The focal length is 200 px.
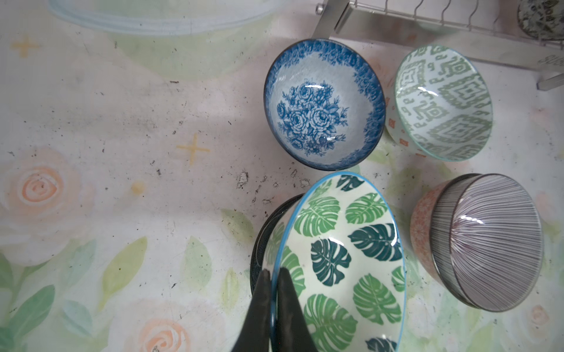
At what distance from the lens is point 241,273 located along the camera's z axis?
20.3 centimetres

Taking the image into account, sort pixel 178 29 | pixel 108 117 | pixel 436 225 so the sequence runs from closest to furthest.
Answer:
1. pixel 436 225
2. pixel 108 117
3. pixel 178 29

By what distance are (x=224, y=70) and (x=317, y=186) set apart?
18.0cm

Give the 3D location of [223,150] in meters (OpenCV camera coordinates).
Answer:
(-0.056, -0.020, 0.215)

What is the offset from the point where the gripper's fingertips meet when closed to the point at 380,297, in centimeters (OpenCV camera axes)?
(7.9, 3.8, 5.2)

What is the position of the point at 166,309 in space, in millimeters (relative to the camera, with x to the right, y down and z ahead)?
(-103, 124, 187)

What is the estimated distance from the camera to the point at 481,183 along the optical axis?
195 millimetres

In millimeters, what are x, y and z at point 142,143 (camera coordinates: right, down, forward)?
(-135, -25, 202)

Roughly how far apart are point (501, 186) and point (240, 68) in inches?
11.50

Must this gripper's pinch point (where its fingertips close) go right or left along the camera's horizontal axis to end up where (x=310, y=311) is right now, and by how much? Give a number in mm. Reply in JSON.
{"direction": "right", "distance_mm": 28}

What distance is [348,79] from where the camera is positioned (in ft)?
0.688

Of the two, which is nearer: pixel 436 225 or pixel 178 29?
pixel 436 225

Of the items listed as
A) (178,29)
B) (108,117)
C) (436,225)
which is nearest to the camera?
(436,225)

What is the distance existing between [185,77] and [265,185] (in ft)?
0.467

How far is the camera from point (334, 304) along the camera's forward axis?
15.5cm

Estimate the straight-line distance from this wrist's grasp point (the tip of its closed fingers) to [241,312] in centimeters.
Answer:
13.7

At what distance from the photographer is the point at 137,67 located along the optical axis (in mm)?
211

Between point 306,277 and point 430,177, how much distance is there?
21.5cm

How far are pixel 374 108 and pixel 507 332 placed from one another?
314 mm

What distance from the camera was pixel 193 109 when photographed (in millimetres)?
215

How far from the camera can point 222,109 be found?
0.221 meters

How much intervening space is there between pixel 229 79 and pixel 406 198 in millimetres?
253

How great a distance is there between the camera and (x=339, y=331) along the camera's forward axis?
0.145 m

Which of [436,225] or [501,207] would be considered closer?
[436,225]

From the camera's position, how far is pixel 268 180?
8.62 inches

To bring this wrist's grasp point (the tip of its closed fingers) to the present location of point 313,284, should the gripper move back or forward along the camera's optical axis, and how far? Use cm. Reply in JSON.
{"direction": "forward", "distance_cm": 6.2}
